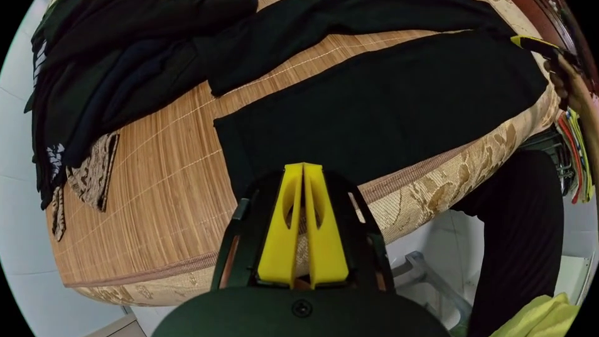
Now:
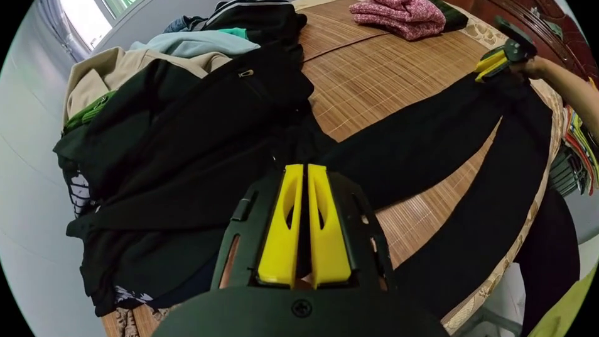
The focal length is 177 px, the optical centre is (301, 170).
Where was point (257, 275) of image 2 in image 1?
on the gripper
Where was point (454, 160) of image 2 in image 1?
[393, 20]
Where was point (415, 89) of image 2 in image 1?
out of view
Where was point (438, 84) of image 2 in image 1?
out of view
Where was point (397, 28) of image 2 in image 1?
out of view
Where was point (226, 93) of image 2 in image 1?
out of view
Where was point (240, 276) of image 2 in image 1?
on the gripper
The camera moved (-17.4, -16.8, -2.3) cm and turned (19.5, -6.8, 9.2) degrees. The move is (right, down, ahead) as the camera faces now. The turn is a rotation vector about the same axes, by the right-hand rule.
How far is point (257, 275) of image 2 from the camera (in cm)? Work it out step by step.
Same point in image 1: it moves with the camera, so can't triangulate
Depth ~ 6.1 cm
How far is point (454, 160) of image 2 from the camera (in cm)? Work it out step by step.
Same point in image 1: (393, 20)
Lens distortion: too large to triangulate
Depth ~ 28.4 cm
